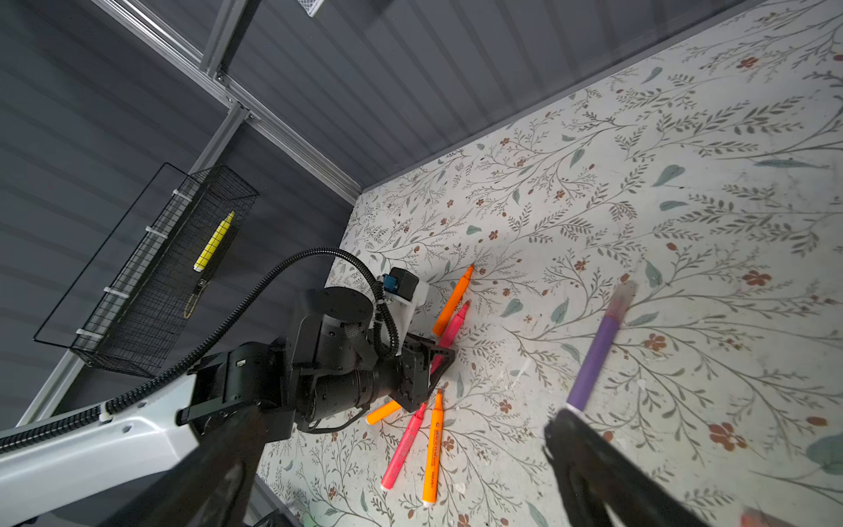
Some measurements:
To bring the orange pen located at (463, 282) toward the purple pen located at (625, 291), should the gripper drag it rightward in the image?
yes

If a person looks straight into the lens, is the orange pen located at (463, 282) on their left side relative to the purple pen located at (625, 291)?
no

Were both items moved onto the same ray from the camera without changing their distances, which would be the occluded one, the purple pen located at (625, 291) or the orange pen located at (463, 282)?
the orange pen

